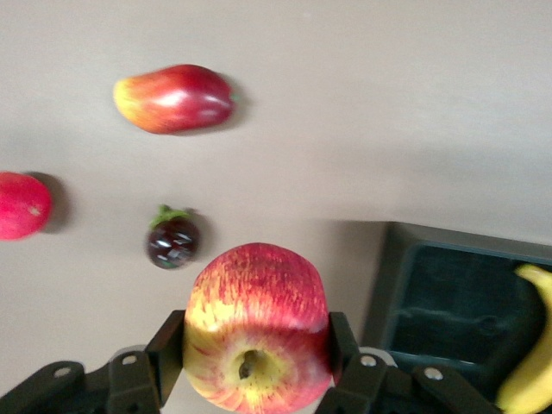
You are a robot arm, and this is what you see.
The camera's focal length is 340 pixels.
How long is the oblong red-and-yellow mango at (172, 97), as best you can tell? 11.3 centimetres
For this photo, is the small apple at (256, 328) or the green cap at (169, 216) closer to the camera? the small apple
Depth reading at the oblong red-and-yellow mango at (172, 97)? 31.2 centimetres
How far is the green cap at (169, 216) located from the plain red round fruit at (21, 204)? 15.2 centimetres
Find the true width of the oblong red-and-yellow mango at (172, 97). 6.1 centimetres
At what distance from the camera does the yellow banana at (530, 366) appear? 39.7 centimetres
